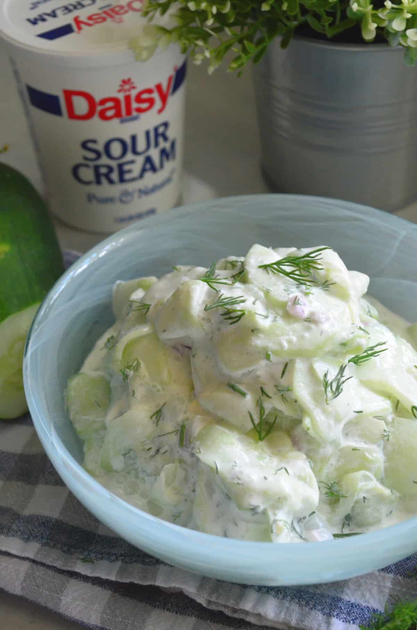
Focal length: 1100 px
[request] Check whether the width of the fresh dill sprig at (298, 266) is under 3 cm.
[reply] yes
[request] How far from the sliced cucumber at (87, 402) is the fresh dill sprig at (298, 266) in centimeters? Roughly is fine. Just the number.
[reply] 10
